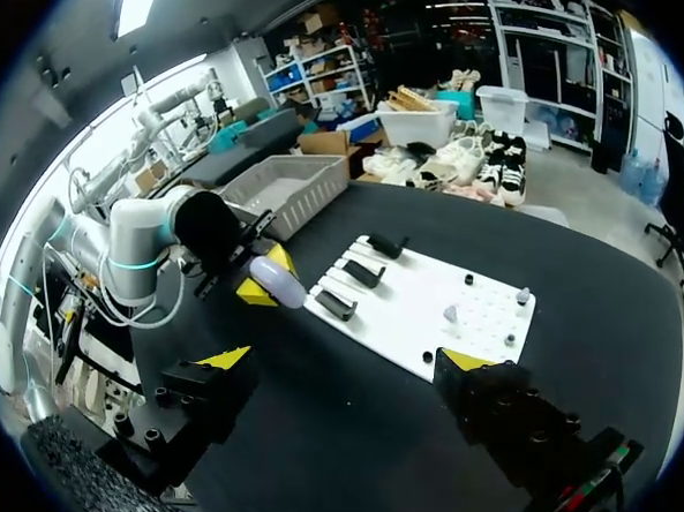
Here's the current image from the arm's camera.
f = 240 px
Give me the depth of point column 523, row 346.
21.3 cm.
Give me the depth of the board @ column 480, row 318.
25.4 cm.
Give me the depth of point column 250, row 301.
21.7 cm.
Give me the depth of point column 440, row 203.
43.9 cm.
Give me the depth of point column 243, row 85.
372.5 cm.
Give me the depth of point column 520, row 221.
34.4 cm.
